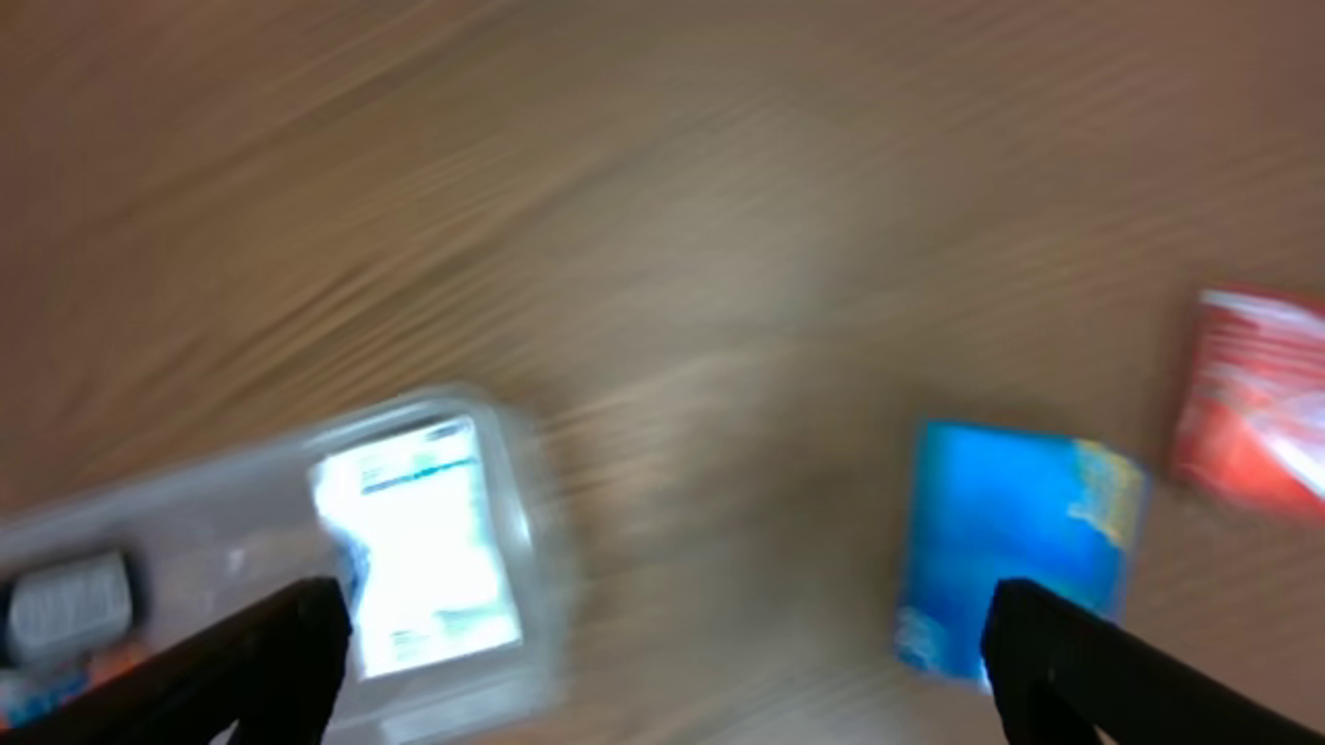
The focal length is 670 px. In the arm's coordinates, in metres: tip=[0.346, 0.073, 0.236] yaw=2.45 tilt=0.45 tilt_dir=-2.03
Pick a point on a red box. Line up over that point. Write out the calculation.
Red box: at (1249, 454)
Going straight down, the gripper lands at: (711, 443)
Offset right in the picture ≈ 0.228 m
Offset up in the picture ≈ 0.003 m
Picture right, in the arm's axes = (cos(yaw), sin(yaw)) = (cos(2.45), sin(2.45)) = (-0.770, 0.638)
Picture up, in the arm's axes = (-sin(yaw), cos(yaw)) = (-0.638, -0.770)
Move = offset right * picture right + offset up * picture up = 0.228 * (-0.770, 0.638) + 0.003 * (-0.638, -0.770) = (-0.177, 0.143) m
New position = tip + move = (0.346, 0.073) + (-0.177, 0.143) = (0.169, 0.216) m
Length of the move = sqrt((-0.177)^2 + 0.143^2) = 0.228 m
Lined up to begin with (within 0.02 m)? 0.228 >= 0.02, so no
